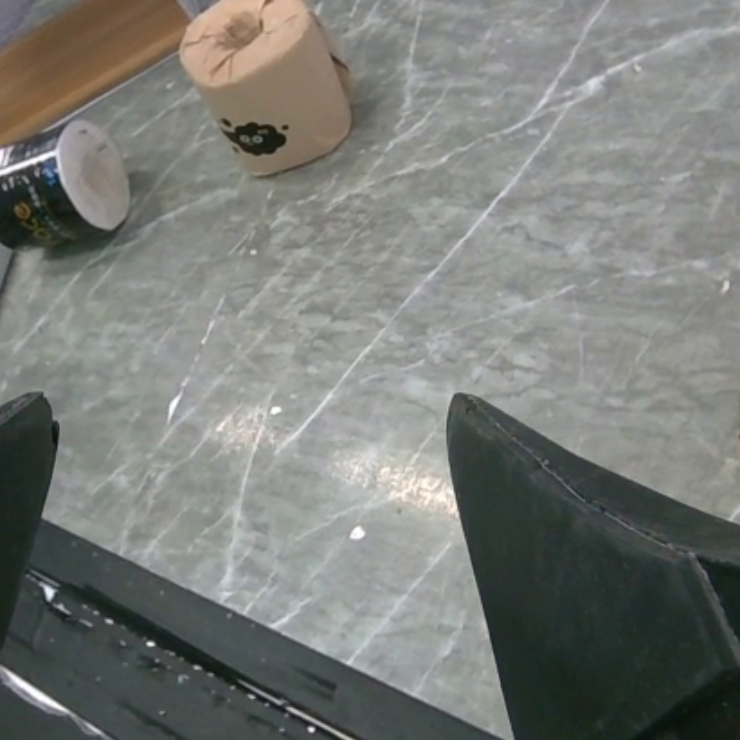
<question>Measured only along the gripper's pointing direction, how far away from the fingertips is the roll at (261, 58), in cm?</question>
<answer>39.3 centimeters.</answer>
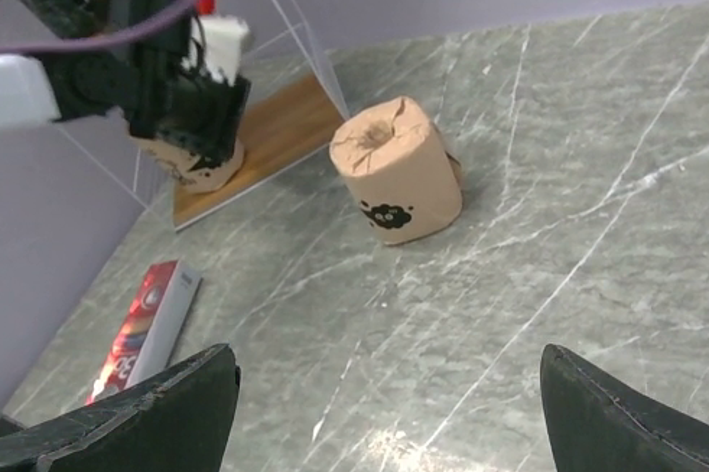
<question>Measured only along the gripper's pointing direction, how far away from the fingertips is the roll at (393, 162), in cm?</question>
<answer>34.8 centimeters.</answer>
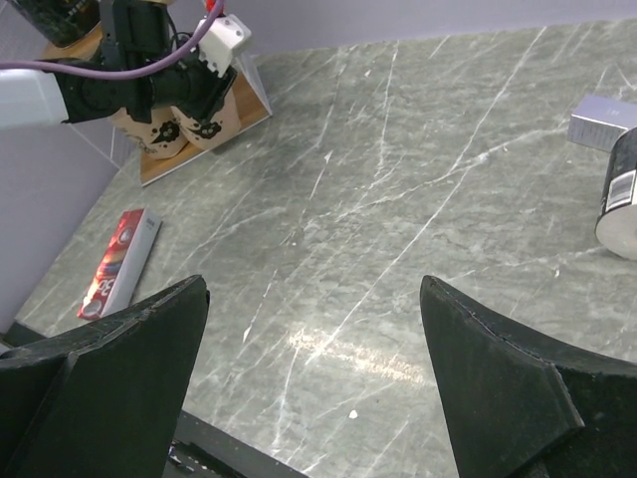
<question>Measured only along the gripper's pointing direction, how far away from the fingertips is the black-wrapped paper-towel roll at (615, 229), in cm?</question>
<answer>16.0 centimeters.</answer>
